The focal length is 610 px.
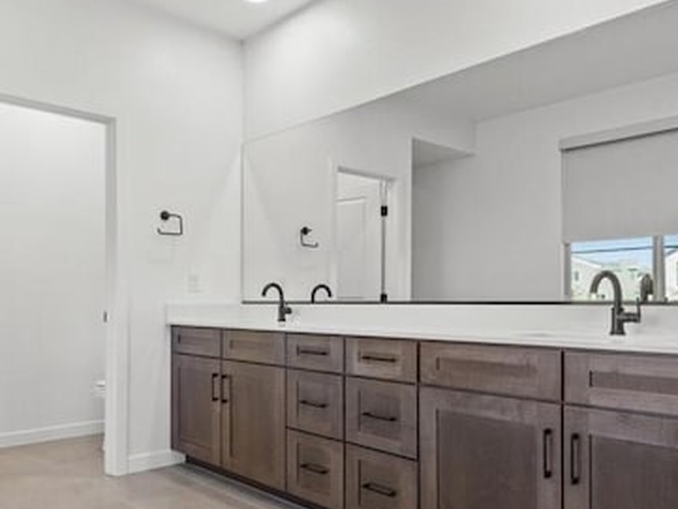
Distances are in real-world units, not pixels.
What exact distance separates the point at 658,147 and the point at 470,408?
1.14 meters

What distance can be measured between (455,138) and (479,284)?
26.9 inches

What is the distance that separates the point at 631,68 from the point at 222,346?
2112 mm

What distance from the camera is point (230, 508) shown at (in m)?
2.75

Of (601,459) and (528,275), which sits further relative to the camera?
(528,275)

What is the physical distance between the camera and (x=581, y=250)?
8.23 feet

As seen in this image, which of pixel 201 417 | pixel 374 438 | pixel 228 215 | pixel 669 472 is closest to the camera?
pixel 669 472

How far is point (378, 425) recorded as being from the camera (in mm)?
2397

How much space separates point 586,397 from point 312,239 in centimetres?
194

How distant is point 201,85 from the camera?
380 cm

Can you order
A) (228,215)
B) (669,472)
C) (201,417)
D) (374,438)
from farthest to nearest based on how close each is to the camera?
1. (228,215)
2. (201,417)
3. (374,438)
4. (669,472)

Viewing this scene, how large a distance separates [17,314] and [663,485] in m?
3.63

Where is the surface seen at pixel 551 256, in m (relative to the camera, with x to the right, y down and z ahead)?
(0.82, 0.02, 2.59)

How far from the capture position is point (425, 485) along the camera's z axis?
2218 mm

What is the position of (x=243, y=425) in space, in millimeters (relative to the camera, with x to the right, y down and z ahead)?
(-482, 860, 2980)

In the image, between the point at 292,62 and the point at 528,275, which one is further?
the point at 292,62

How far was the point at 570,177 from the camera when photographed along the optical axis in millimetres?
2599

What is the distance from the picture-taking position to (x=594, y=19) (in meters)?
2.52

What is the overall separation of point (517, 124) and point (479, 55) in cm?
35

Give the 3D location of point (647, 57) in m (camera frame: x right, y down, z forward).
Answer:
(1.07, -0.69, 2.45)

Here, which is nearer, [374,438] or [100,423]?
[374,438]

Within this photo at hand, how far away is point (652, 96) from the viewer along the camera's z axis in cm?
244

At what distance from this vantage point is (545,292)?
2.57 metres
